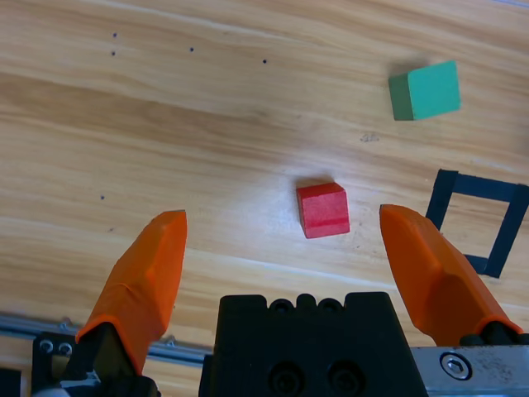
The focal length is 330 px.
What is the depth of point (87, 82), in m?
0.298
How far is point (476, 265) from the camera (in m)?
0.346
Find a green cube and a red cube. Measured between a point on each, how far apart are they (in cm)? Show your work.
Green cube: at (426, 90), depth ≈ 26.5 cm
Red cube: at (322, 209), depth ≈ 28.7 cm
Difference in the image plane ≈ 12.8 cm
Depth difference = 28.7 - 26.5 = 2.2 cm
Straight-line distance = √(difference in the image plane² + depth difference²) = √(12.8² + 2.2²) = 13.0 cm
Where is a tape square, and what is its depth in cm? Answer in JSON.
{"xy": [479, 222], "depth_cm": 33.5}
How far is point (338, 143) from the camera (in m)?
0.314
